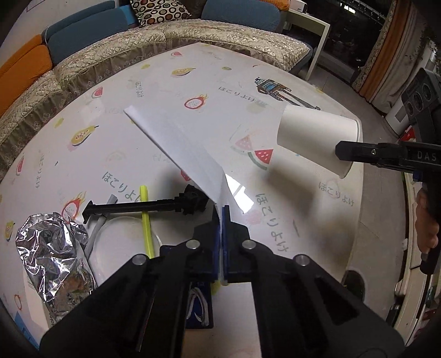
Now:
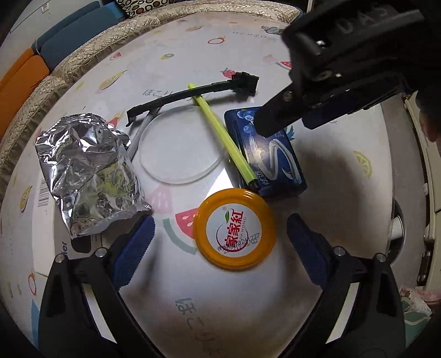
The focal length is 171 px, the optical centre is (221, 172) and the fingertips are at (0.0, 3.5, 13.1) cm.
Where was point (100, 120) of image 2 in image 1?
[61, 220]
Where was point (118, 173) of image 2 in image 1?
[78, 276]
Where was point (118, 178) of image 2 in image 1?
[77, 279]
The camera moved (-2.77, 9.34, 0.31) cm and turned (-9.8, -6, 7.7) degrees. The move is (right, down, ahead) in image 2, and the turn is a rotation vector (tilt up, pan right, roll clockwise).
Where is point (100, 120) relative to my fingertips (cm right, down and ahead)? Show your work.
In image 1: (61, 220)
Lens distortion: too large to triangulate
Depth: about 13.5 cm
Right of the camera: about -12.2 cm
Down from the camera: about -5.2 cm
From the fingertips = (right, down, depth) - fingertips = (-12.2, -5.2, 13.5) - (0.0, 3.5, 13.1) = (-12.2, -8.7, 0.4) cm
Is that point where the fingertips would close? no
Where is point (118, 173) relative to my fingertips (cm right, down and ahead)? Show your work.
In image 1: (78, 276)
Lens distortion: too large to triangulate
Depth: about 12.0 cm
Right of the camera: about -8.3 cm
Down from the camera: about 0.1 cm
From the fingertips = (right, down, depth) - fingertips = (-8.3, 0.1, 12.0) - (0.0, 3.5, 13.1) = (-8.3, -3.4, -1.1) cm
Is that point where the fingertips would close? no
